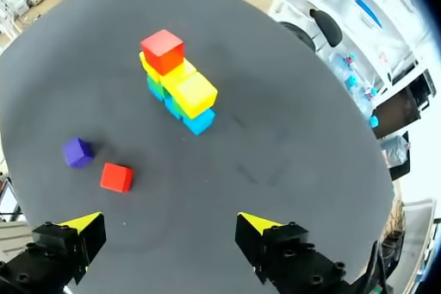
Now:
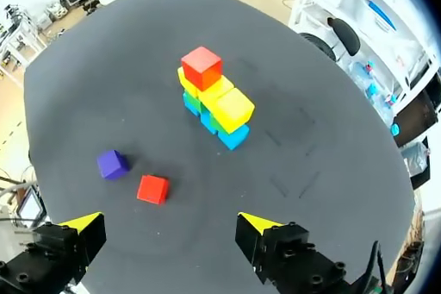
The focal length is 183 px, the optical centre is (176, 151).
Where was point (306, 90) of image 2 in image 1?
[279, 76]
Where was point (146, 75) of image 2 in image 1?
[113, 60]
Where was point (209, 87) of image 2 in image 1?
[170, 71]
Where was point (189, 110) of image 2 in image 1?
[153, 95]
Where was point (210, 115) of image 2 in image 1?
[173, 100]
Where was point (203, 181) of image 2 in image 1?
[167, 168]
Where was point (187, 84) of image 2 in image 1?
[149, 68]
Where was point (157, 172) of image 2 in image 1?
[120, 159]
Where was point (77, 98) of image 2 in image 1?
[45, 86]
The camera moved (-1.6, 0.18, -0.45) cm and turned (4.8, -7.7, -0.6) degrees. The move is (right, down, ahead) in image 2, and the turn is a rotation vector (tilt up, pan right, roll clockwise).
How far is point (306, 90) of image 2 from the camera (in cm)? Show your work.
Match in image 1: (279, 76)
Lens distortion: too large to triangulate
Depth by eye ~ 25.5 cm
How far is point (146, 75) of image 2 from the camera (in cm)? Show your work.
Match in image 1: (113, 60)
Lens distortion: too large to triangulate
Depth by eye ~ 31.4 cm
